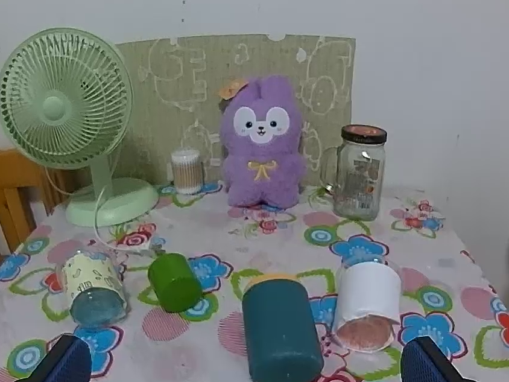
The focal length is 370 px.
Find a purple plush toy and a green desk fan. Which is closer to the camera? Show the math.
Purple plush toy: pixel (260, 129), depth ≈ 58.1 cm
Green desk fan: pixel (63, 85), depth ≈ 43.3 cm
Depths: 43.3 < 58.1
Closer to the camera: green desk fan
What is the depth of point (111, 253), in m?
0.51
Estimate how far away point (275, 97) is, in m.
0.59
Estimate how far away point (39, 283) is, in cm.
44.8
